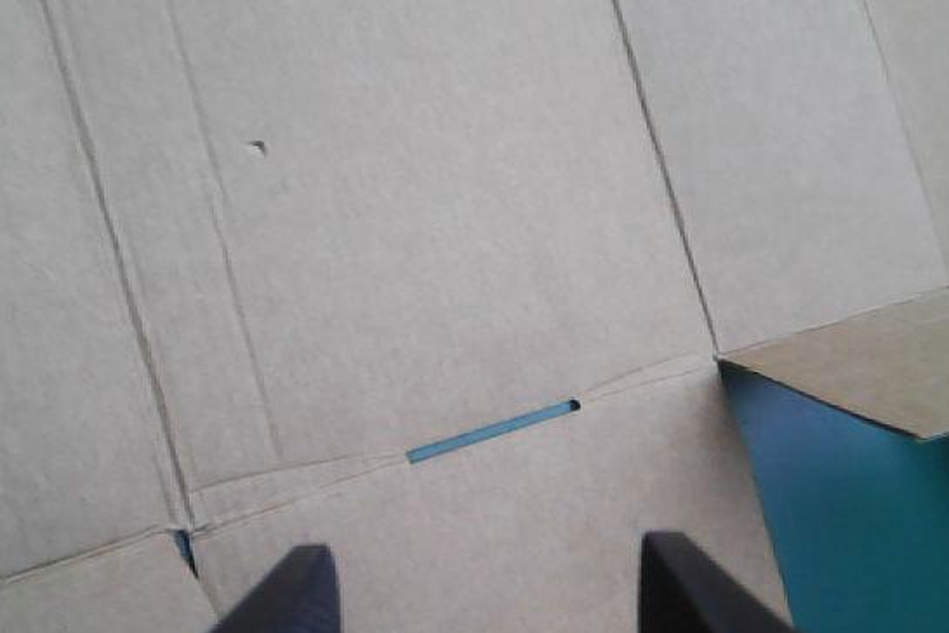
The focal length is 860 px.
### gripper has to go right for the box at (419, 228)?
No

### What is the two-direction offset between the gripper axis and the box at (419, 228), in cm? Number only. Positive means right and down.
(-1.8, -2.3)

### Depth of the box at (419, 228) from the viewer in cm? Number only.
25.4

